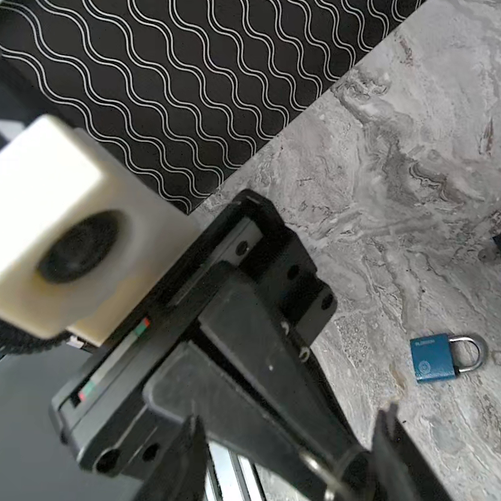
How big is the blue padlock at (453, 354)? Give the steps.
Real size ~ 6.4 cm
Edge pixels: (413, 361), (485, 350)
Size in the image = sqrt((485 - 413)**2 + (361 - 350)**2) = 73 px
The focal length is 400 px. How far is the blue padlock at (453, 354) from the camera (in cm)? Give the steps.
Distance from the camera = focal length * real size / size in the image = 400 * 6.4 / 73 = 35.1 cm
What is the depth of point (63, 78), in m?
0.571
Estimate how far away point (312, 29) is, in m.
0.696
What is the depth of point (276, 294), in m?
0.167
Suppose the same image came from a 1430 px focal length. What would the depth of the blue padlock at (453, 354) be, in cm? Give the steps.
Distance from the camera = focal length * real size / size in the image = 1430 * 6.4 / 73 = 125.4 cm
